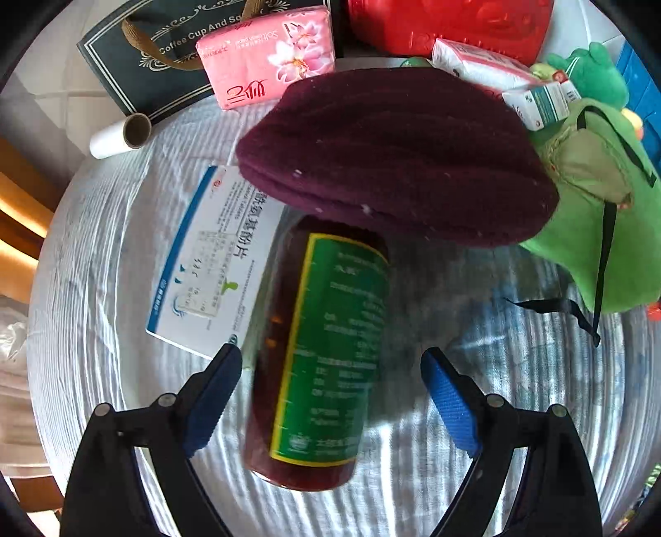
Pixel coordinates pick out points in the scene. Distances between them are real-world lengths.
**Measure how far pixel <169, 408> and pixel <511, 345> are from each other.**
0.165 m.

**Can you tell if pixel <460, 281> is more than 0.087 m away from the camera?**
Yes.

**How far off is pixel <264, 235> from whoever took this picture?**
0.126 m.

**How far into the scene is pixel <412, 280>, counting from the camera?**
0.132 m.

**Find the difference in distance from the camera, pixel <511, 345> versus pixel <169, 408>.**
0.055 m.

